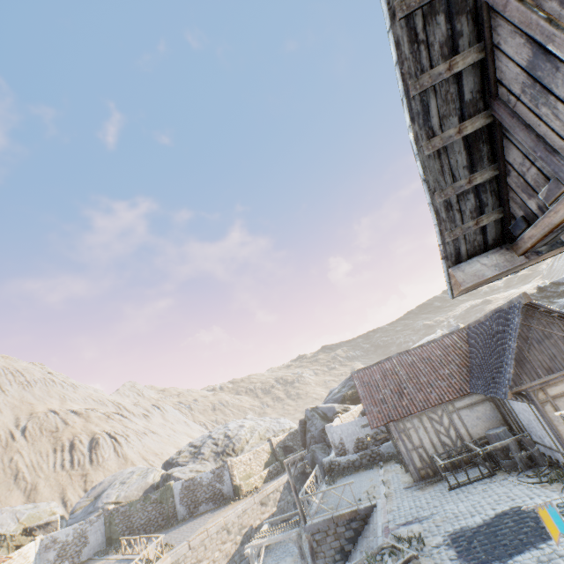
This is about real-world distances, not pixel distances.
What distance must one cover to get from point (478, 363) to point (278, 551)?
19769 millimetres

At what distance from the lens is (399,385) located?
1655cm

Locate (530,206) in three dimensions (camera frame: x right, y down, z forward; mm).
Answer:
(2160, -656, 2455)

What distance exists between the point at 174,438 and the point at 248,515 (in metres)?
55.6

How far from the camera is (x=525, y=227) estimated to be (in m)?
2.55

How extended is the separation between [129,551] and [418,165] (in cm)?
3051

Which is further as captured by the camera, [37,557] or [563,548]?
[37,557]

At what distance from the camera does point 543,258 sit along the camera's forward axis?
2.99m

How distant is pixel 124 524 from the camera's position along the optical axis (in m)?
26.1

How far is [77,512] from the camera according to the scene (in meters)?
29.7

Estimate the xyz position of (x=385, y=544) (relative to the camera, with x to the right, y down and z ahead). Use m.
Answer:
(3.65, 9.23, 9.93)

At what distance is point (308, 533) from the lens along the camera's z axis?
1413 cm

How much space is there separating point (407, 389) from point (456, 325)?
22.5m

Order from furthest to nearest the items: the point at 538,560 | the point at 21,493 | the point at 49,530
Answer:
1. the point at 21,493
2. the point at 49,530
3. the point at 538,560

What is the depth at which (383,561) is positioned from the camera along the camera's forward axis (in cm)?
921

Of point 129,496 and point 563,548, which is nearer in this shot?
point 563,548

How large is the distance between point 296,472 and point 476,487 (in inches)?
788

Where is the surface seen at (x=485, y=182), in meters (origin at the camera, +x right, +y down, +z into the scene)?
(1.89, -0.92, 2.62)

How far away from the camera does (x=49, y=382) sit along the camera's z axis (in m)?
78.1

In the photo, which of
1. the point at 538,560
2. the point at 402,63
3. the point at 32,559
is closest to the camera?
the point at 402,63

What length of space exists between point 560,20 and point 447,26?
2.29 feet

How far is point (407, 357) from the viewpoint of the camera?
59.1ft

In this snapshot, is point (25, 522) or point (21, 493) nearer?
point (25, 522)
